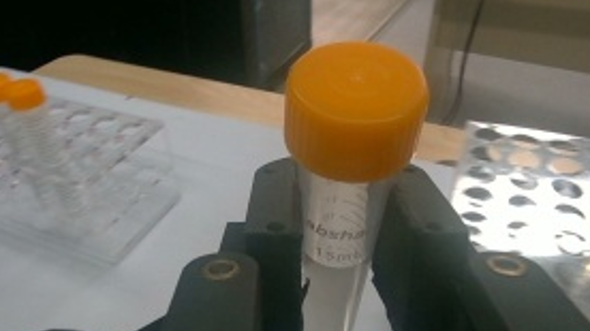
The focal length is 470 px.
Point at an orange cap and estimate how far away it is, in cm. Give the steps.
Pixel: (355, 90)
Endpoints: (285, 112), (424, 112)
Apparent size = 424 - 285 = 139 px
Real size ~ 1.9 cm
Distance from the camera = focal length * real size / apparent size = 470 * 1.9 / 139 = 6.4 cm
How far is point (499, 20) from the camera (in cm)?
134.0
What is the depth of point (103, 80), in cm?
58.5
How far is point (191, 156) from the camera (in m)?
0.423
